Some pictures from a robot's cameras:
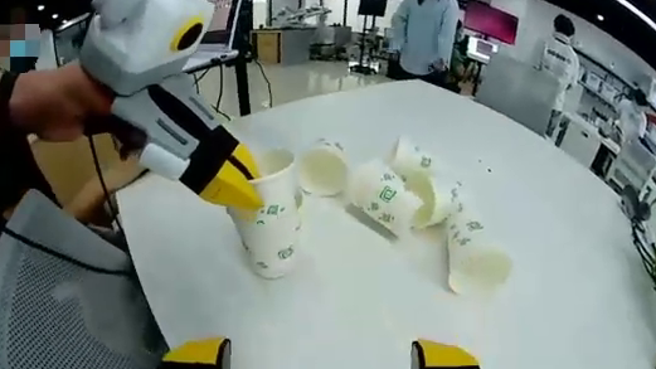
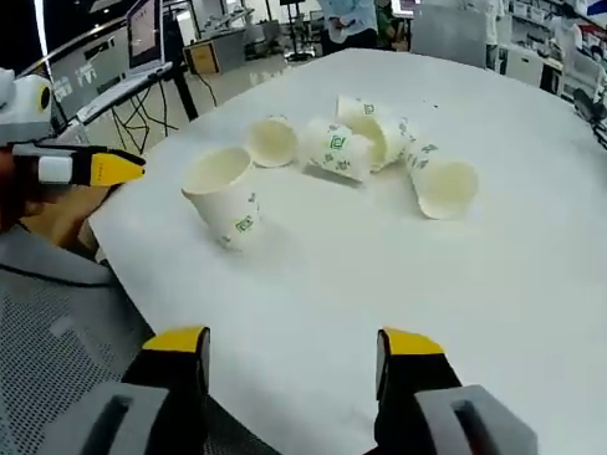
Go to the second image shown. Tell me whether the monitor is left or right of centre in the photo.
left
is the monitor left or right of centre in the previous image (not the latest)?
right
